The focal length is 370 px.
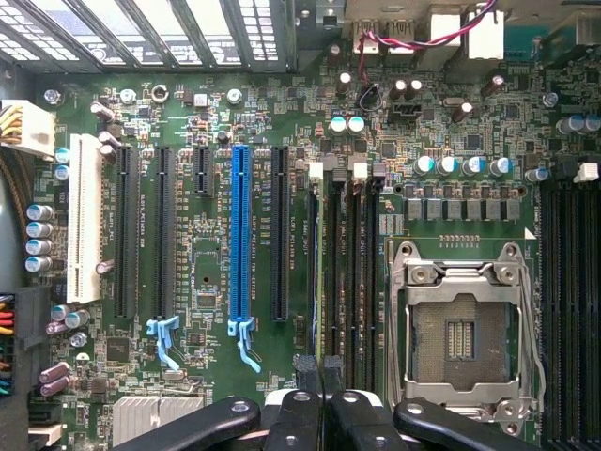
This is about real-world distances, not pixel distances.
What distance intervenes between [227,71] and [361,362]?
17.2 cm

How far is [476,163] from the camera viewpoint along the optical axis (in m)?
0.192

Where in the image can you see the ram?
(319,272)

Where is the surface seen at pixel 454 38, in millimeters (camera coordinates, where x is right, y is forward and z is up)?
(73, 172, 90)

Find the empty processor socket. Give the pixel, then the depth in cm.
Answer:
[465, 329], 19.5 cm

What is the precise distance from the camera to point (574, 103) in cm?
20.0

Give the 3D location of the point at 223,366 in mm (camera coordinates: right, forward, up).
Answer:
(-41, 198, -74)

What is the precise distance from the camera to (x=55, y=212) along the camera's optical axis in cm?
20.0

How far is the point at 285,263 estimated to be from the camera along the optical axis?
196 millimetres

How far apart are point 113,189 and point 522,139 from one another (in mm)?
225

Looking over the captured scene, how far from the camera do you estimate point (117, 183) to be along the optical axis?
0.634 ft

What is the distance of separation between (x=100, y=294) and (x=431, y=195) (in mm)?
186

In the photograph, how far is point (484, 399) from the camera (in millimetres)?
191

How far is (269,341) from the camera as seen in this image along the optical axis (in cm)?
19.8

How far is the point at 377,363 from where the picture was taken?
0.195 meters

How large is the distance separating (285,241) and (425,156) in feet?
0.282
